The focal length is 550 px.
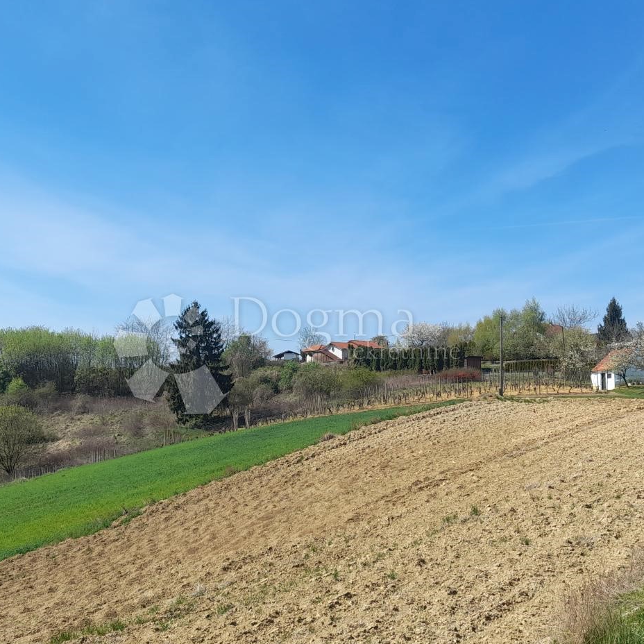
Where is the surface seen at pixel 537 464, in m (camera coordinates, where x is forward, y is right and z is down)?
(13.89, 5.33, 3.57)

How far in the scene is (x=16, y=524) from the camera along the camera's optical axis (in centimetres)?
2012

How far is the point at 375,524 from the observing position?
36.2 feet

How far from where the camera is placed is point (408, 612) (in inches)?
251

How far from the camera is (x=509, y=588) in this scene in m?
6.44

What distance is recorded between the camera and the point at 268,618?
696 centimetres

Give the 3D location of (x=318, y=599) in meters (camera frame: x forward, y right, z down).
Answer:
(7.38, -0.04, 3.82)

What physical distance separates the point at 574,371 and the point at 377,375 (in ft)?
52.9

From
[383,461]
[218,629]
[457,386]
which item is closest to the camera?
[218,629]

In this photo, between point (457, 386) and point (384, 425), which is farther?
point (457, 386)

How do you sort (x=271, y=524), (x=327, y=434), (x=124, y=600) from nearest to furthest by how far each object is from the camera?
(x=124, y=600), (x=271, y=524), (x=327, y=434)

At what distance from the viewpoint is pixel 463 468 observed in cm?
1507

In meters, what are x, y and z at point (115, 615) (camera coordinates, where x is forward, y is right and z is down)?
(8.43, -3.32, 4.74)

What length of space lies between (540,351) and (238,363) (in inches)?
1300

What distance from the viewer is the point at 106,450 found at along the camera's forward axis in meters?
43.0

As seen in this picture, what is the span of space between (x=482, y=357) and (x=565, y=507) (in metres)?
55.0

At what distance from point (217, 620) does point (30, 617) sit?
4.63m

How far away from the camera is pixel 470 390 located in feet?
124

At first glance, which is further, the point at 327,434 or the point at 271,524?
the point at 327,434

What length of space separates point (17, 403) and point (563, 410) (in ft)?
176

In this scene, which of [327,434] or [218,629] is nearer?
[218,629]

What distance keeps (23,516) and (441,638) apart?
2121 cm

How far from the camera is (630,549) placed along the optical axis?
6.78 m
